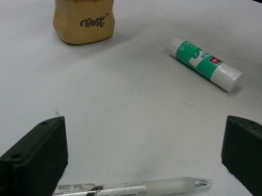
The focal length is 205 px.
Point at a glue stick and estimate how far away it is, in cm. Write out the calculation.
Location: (204, 64)
Endpoints: (171, 42), (236, 84)
Size in pixels = √((236 − 171)² + (84 − 42)²) = 77 px
True size ≈ 9.9 cm
Distance = focal length × true size / size in pixels = 205 × 9.9 / 77 = 26.4 cm
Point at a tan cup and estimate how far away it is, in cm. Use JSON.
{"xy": [84, 22], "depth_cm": 25.5}
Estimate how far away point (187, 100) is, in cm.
22.8
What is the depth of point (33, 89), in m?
0.217
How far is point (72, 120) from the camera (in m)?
0.195
